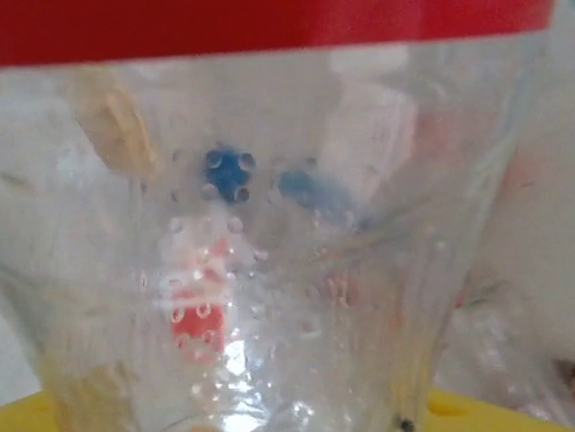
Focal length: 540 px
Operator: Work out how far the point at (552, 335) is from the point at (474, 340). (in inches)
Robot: 2.6 inches
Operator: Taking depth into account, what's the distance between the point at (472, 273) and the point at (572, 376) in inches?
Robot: 5.3 inches
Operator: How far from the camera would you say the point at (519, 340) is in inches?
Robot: 15.2 inches
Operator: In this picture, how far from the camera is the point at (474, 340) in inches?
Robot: 14.8 inches
